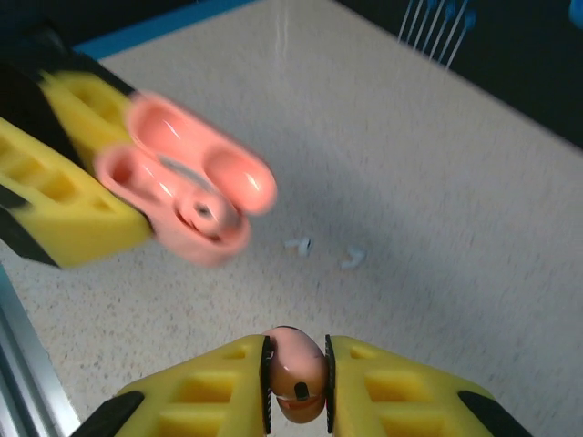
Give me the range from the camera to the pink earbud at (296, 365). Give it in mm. Approx. 81 mm
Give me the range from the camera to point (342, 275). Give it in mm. Approx. 403 mm
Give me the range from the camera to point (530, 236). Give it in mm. Approx. 444 mm
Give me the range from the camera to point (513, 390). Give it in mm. Approx. 347 mm
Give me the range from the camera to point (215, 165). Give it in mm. Approx. 132 mm
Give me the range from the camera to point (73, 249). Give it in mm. Approx. 128 mm
